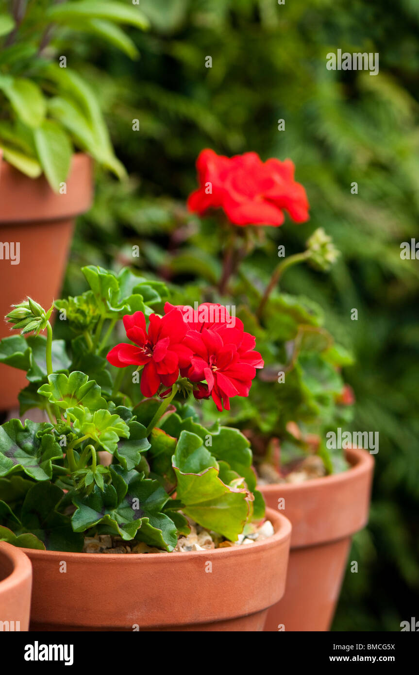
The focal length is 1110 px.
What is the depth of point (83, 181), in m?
0.870
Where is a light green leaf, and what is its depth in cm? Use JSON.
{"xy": [90, 113], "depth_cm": 88.1}
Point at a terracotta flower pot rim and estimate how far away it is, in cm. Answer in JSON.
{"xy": [176, 558], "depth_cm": 60.9}
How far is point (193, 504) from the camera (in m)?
0.649
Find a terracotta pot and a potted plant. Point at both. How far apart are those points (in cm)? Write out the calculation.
Terracotta pot: at (160, 586), depth: about 60.9 cm
Potted plant: at (286, 376), depth: about 81.0 cm
Difference across the image: about 13.6 cm
Depth difference = 81.0 - 60.9 = 20.1 cm
Straight-line distance = sqrt(difference across the image^2 + depth difference^2) = sqrt(13.6^2 + 20.1^2) = 24.3 cm
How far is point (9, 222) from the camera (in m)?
0.803
